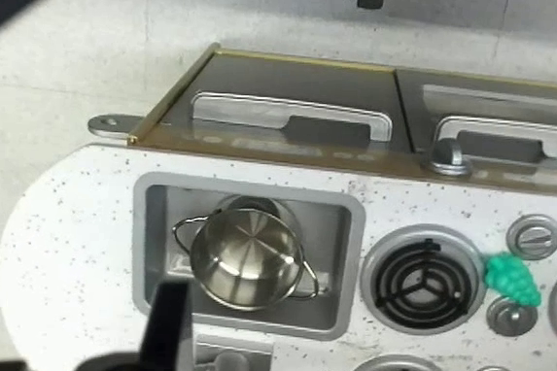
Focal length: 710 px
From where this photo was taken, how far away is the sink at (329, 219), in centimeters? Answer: 80.3 centimeters
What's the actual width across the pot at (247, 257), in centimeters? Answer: 13.5 centimeters
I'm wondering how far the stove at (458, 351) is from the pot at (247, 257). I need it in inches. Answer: 10.4 inches
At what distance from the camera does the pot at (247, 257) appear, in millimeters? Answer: 837 millimeters
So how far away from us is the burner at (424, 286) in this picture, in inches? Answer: 30.7 inches
